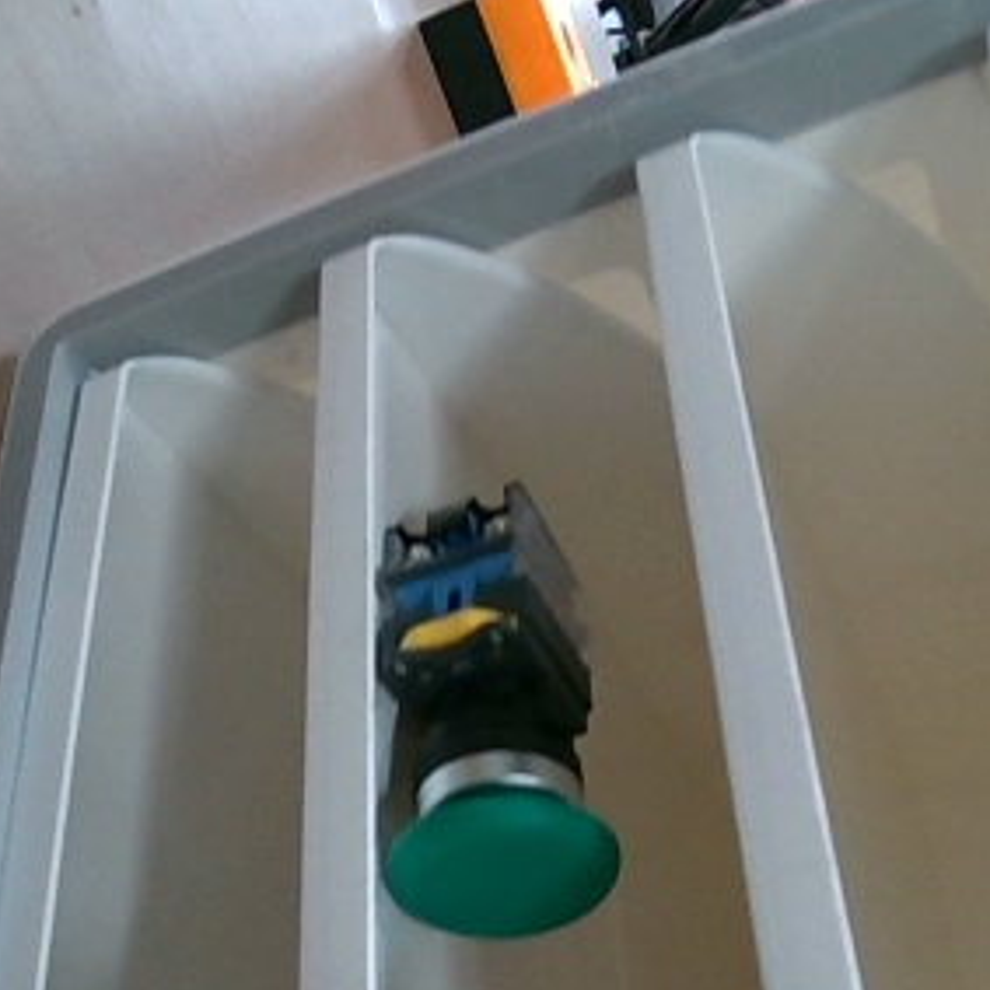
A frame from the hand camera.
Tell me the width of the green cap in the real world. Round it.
about 0.04 m
